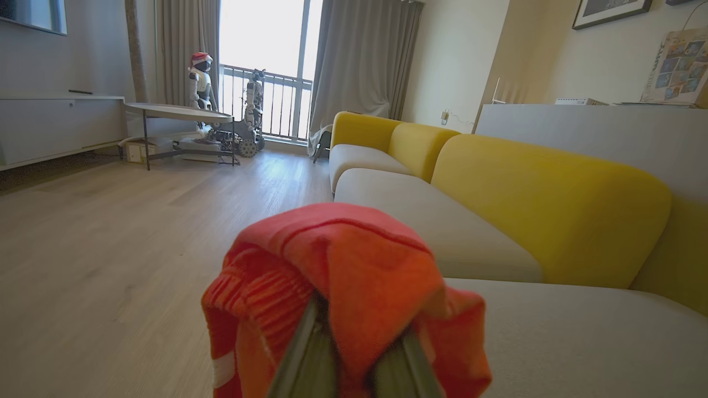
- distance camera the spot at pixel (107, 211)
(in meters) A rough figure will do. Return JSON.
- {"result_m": 1.4}
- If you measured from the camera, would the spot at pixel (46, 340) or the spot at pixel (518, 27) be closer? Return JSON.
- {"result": "spot at pixel (46, 340)"}
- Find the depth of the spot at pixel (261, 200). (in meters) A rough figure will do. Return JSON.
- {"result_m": 1.9}
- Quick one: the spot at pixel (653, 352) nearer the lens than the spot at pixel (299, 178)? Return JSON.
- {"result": true}
